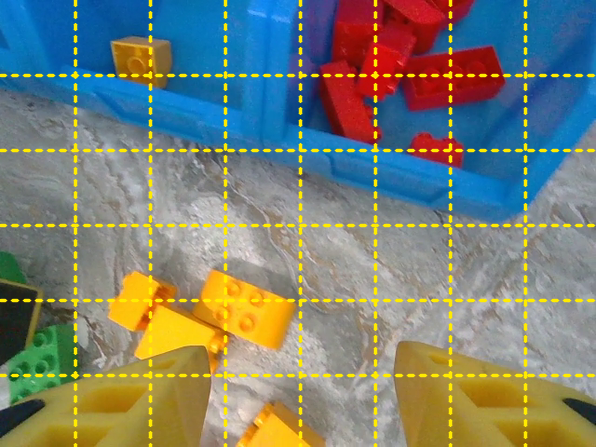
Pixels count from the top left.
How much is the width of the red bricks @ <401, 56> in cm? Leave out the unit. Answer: 2.5
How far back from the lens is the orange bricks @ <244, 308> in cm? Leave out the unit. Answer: 22.5
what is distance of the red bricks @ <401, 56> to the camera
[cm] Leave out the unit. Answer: 21.8
